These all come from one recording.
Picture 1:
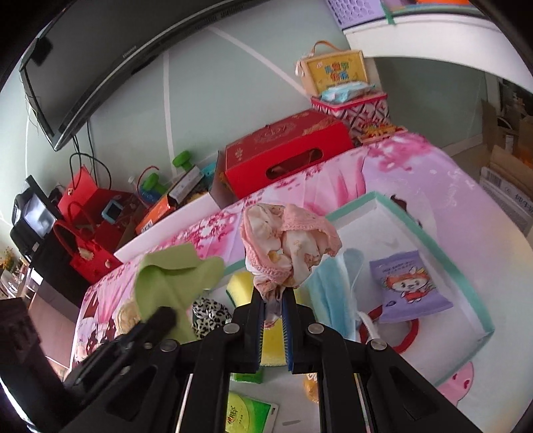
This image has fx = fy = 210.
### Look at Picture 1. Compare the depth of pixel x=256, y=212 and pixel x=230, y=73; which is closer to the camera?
pixel x=256, y=212

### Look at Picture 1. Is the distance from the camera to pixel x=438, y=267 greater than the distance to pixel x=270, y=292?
yes

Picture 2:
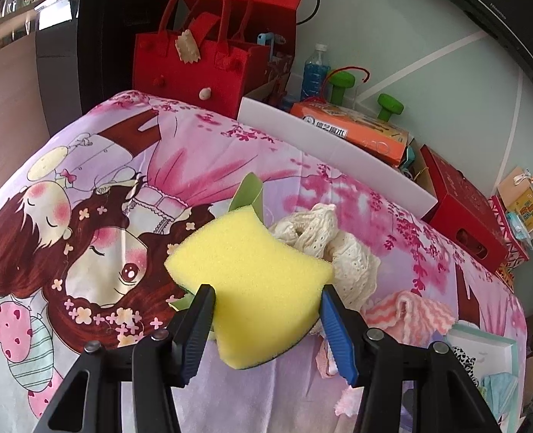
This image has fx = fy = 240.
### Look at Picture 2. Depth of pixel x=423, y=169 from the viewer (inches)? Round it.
18

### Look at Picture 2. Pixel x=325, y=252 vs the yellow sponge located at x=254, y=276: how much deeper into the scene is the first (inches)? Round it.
2

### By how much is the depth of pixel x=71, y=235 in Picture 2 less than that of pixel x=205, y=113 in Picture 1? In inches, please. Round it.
17

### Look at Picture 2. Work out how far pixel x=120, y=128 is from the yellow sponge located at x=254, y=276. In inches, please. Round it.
12

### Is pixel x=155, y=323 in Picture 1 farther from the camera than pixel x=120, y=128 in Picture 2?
no

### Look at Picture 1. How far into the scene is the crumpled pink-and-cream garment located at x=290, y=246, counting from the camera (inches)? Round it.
4

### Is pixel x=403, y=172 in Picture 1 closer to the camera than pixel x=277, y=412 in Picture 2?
no

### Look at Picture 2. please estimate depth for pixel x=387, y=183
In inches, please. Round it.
15

